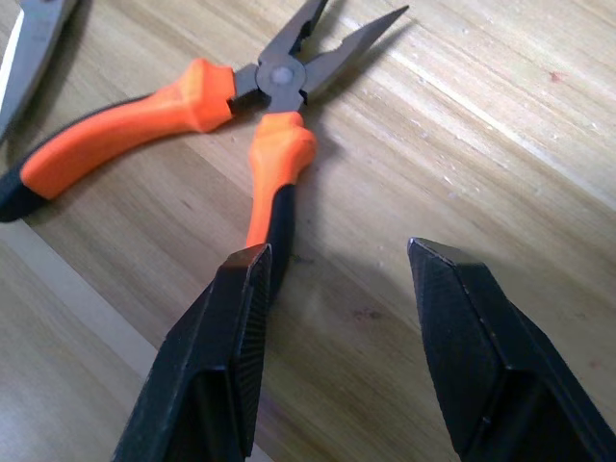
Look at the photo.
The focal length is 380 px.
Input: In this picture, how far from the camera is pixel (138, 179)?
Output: Roughly 13.3 centimetres from the viewpoint.
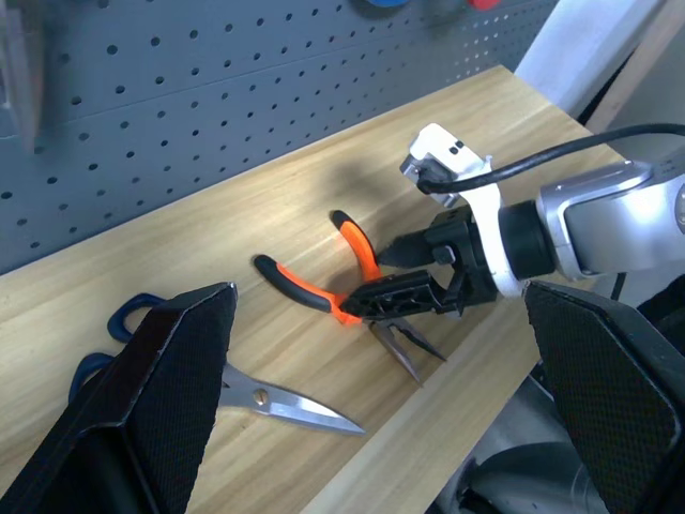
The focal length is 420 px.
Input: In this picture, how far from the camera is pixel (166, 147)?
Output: Roughly 30.2 centimetres from the viewpoint.
